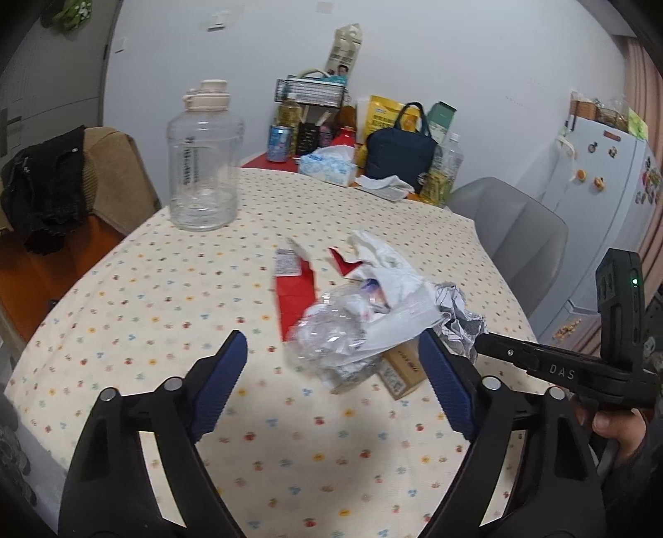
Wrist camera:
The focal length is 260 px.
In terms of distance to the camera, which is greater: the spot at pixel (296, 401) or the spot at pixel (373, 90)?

the spot at pixel (373, 90)

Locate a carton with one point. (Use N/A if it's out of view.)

(404, 366)

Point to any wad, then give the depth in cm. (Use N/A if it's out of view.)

(460, 319), 20.9 cm

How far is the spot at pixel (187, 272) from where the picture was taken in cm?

27.8 cm

